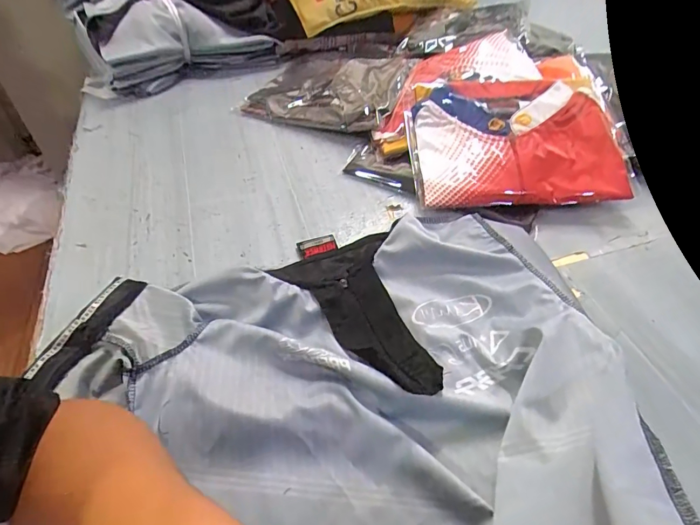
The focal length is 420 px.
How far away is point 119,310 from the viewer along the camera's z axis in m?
0.368

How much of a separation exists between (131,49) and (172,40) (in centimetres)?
8.5

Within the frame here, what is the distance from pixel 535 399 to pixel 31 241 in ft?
5.836

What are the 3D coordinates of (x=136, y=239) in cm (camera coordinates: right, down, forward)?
(-23.6, -2.6, 46.6)

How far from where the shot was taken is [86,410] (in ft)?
0.812

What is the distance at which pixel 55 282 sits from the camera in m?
0.426

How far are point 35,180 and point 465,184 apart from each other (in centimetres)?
183.5

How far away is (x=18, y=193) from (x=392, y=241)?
176.8 cm

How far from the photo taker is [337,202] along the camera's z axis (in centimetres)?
51.2

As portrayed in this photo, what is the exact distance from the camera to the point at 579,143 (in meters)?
0.539

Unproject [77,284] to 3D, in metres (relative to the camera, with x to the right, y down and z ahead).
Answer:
(-0.276, 0.022, 0.429)

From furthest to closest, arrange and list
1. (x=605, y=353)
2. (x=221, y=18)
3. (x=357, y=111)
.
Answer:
(x=221, y=18) → (x=357, y=111) → (x=605, y=353)

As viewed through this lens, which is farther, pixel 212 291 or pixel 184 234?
pixel 184 234

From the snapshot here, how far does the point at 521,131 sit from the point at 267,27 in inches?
24.30

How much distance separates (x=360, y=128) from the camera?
627 millimetres

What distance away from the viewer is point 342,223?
48.6 centimetres

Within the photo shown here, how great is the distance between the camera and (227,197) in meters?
0.529

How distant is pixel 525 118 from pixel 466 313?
30.7cm

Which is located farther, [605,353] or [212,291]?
[212,291]

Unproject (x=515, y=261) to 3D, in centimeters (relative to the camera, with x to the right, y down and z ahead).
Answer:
(16.5, -0.1, 42.1)

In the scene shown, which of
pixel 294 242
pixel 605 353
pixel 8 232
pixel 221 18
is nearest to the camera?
pixel 605 353

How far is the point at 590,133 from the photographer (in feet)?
1.783
